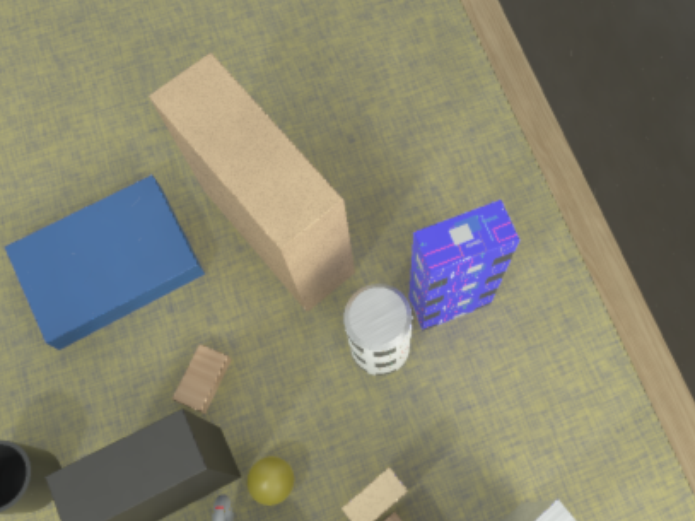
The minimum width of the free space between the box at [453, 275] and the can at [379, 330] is 0.6 inches.
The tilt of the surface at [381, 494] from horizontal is 0 degrees.
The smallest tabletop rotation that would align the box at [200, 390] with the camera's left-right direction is 66 degrees.
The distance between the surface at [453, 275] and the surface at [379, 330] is 3.0 inches.
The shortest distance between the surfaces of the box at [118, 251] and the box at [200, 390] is 2.4 inches.
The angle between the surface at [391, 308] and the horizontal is 0 degrees.
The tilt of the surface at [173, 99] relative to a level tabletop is 0 degrees.
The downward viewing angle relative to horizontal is 74 degrees.
